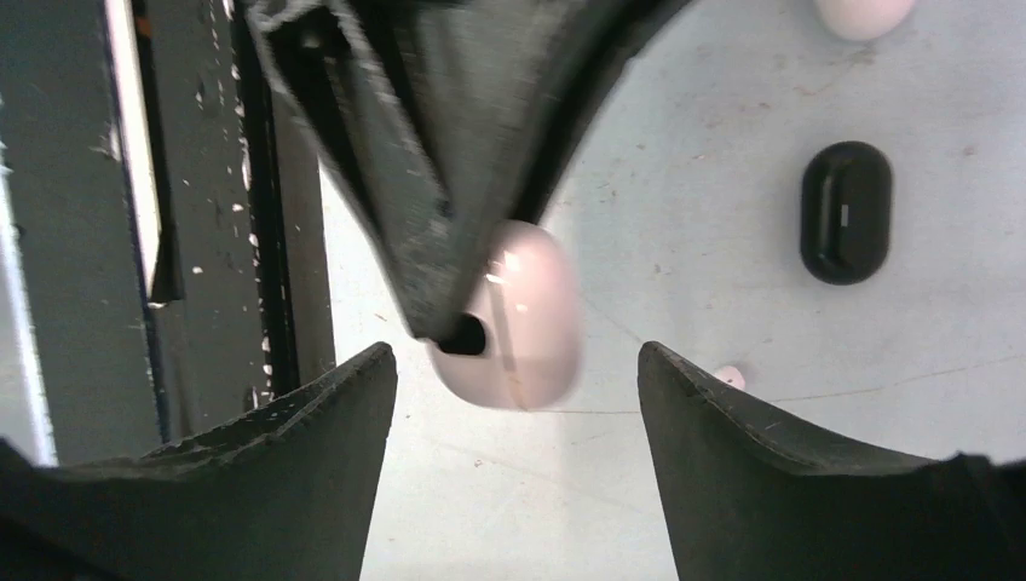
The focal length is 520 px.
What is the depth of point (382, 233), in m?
0.13
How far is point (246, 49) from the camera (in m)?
0.25
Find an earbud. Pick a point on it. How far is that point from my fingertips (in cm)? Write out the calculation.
Where the fingertips would meet: at (514, 354), depth ≈ 14.9 cm
Earbud: at (507, 360), depth ≈ 13.4 cm
Ahead = object depth - fingertip depth = 13.4 - 14.9 = -1.5 cm
Right of the fingertips ≈ -0.2 cm
Down from the fingertips ≈ 0.0 cm
Distance = sqrt(ahead^2 + right^2 + down^2) = sqrt((-1.5)^2 + (-0.2)^2 + 0.0^2) = 1.5 cm
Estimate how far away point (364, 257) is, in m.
0.26
